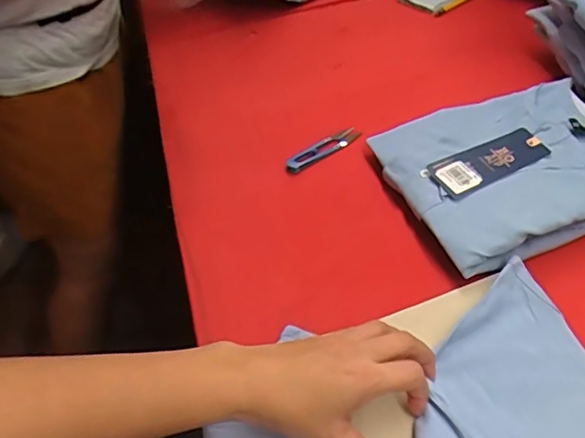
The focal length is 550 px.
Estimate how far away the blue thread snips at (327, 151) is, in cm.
63.9
